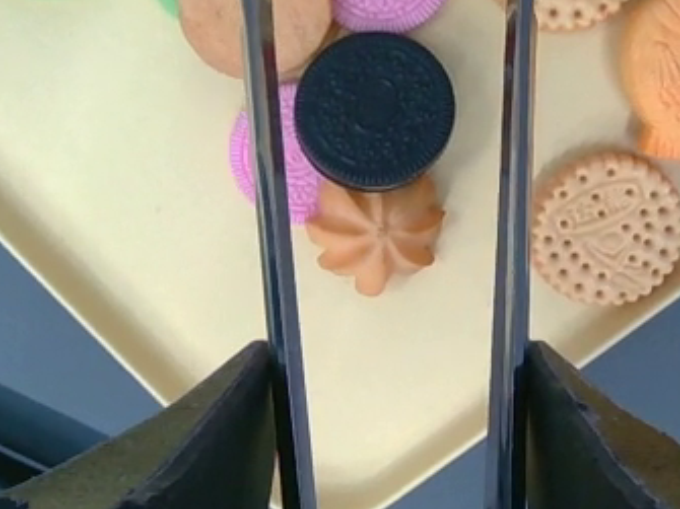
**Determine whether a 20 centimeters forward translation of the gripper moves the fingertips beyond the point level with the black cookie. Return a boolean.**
True

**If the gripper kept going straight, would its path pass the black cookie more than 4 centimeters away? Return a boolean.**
False

